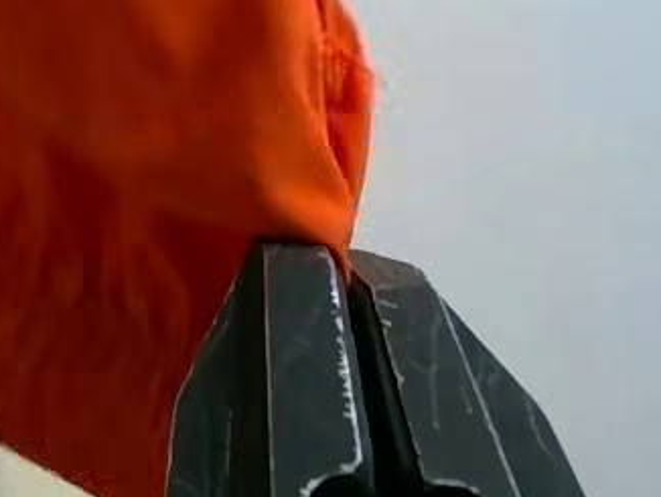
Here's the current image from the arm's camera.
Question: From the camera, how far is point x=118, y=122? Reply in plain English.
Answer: 9.5 cm.

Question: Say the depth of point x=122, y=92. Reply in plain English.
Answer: Approximately 9.3 cm.

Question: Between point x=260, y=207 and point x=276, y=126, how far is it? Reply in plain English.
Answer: Estimated: 0.9 cm.

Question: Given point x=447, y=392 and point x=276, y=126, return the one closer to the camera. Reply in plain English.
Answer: point x=447, y=392

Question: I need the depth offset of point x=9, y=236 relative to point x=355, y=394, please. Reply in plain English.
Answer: Estimated 6.3 cm.

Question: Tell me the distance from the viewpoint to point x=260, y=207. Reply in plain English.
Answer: The depth is 8.5 cm.

